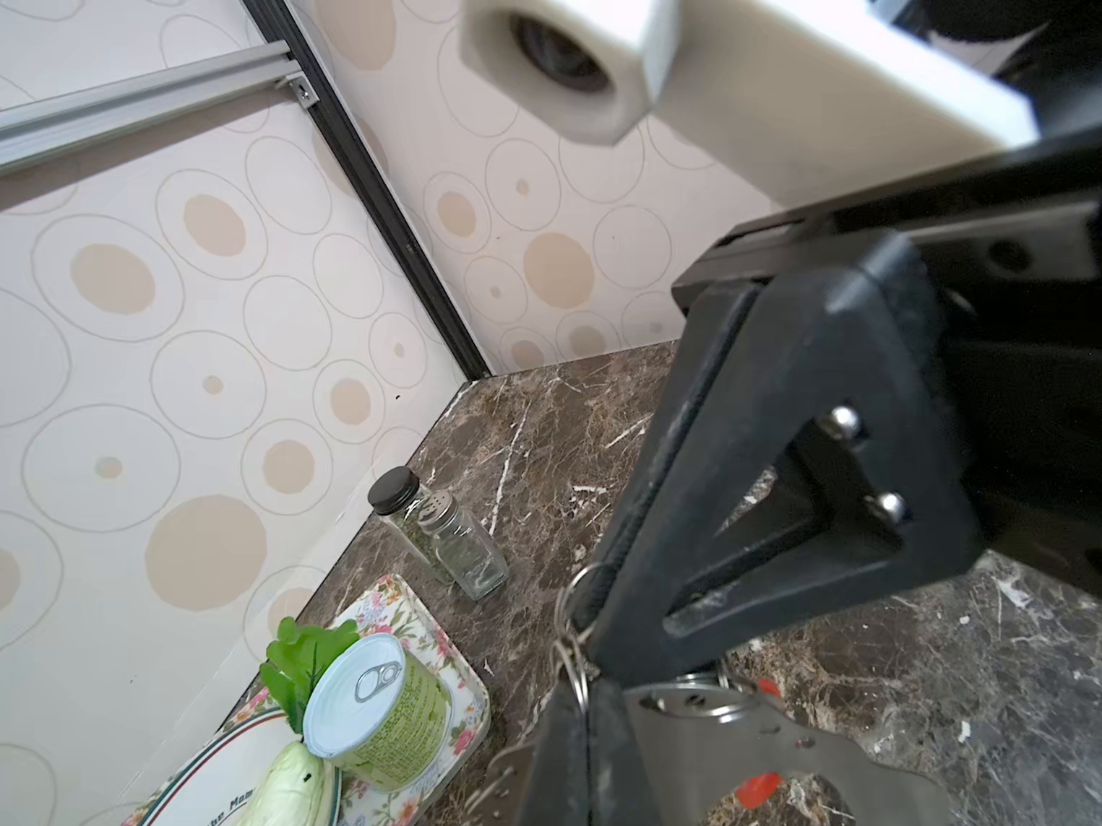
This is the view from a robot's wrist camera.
1. Which half of the frame is the better place to drop a tool that must not touch the part of the floral tray @ (375, 814), left or right?
right
2. Within the frame, could more equal-width items be lined up side by side to the left of the plate @ (196, 810) than to its right?
no
3. In a vertically flipped version of this photo, is the floral tray @ (375, 814) on the left or right?
left
4. Which vertical edge of the picture, right or left, is nearest to the plate @ (196, 810)?
left
